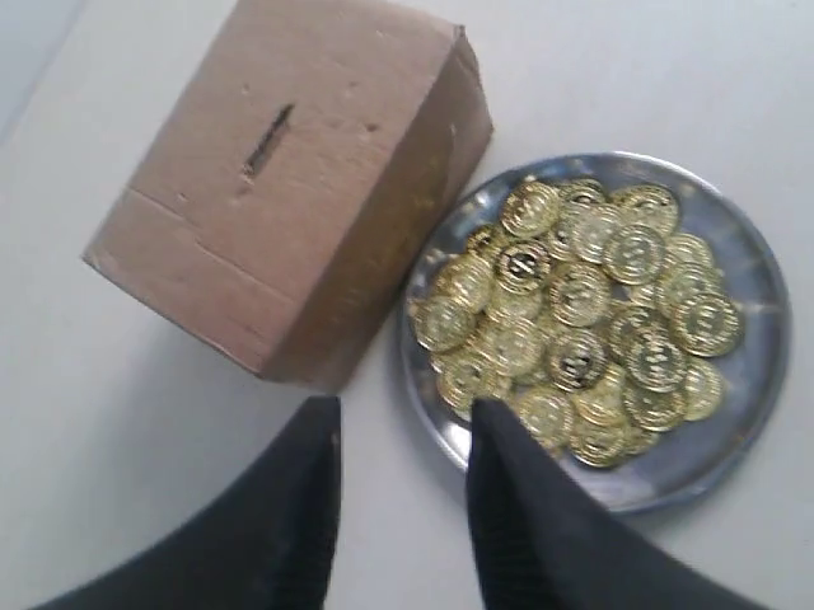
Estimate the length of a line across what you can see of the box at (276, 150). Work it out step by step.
Actual size ~ 15.4 cm
Edges: (183, 93), (423, 240)
Apparent size = sqrt((423 - 183)**2 + (240 - 93)**2) = 281 px
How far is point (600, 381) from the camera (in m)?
0.339
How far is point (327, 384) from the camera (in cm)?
36.0
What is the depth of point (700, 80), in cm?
36.4
